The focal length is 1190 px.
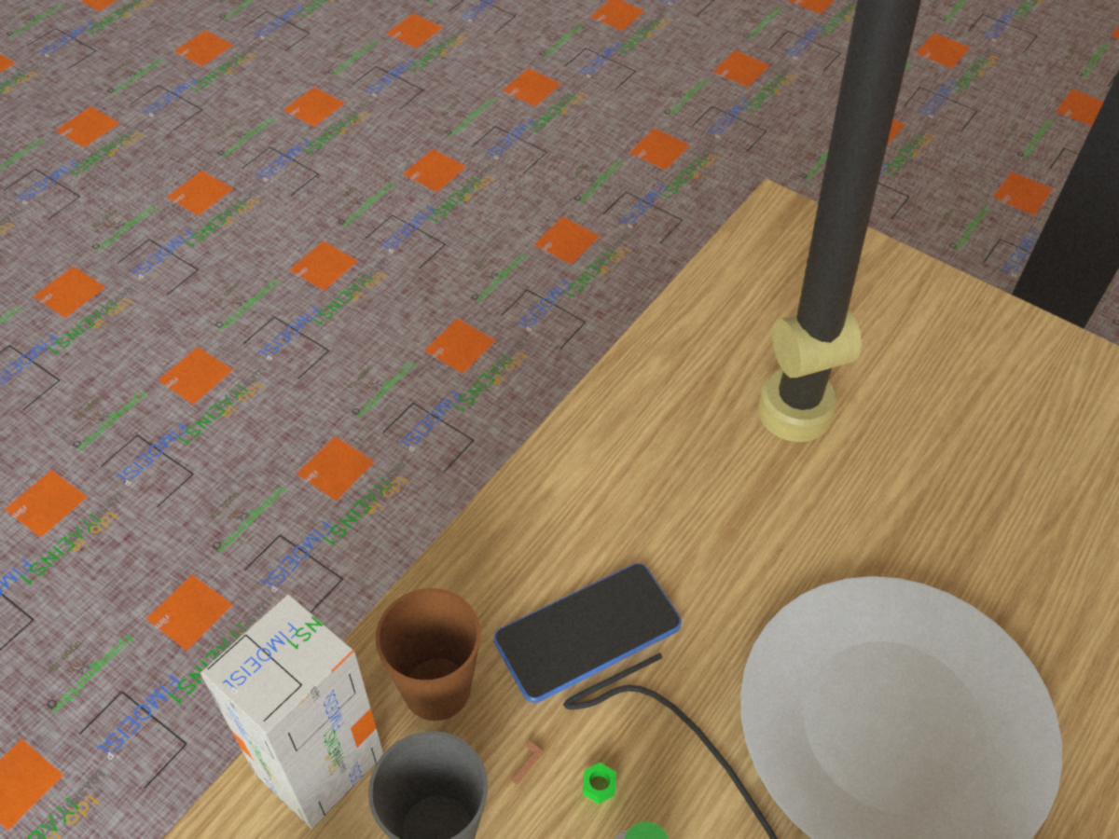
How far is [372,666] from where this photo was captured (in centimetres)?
101.7

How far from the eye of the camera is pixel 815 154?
2.448m

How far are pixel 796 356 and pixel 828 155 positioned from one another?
0.200 metres

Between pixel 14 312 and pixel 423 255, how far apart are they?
74.7 centimetres

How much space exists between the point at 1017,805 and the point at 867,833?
0.124 m

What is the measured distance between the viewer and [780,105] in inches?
99.89

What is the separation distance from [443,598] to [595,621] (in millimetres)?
155

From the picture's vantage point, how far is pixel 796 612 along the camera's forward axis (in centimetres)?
103.4

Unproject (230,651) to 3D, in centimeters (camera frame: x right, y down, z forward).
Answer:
(-22.4, 15.8, 80.9)

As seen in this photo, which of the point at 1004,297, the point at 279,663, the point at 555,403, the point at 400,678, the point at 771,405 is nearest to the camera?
the point at 279,663

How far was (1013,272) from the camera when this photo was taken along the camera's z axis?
7.412ft

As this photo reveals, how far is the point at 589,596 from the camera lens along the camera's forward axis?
41.38 inches

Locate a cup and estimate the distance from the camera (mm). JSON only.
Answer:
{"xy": [430, 651], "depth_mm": 1008}

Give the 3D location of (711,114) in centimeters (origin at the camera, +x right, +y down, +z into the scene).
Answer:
(32.3, -64.6, 251.7)

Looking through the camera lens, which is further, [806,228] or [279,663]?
[806,228]

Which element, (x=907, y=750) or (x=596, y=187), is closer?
(x=907, y=750)

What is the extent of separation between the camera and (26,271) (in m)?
2.219

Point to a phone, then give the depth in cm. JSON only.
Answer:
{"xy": [587, 632], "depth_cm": 103.0}

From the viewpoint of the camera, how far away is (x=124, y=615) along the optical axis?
5.922 ft
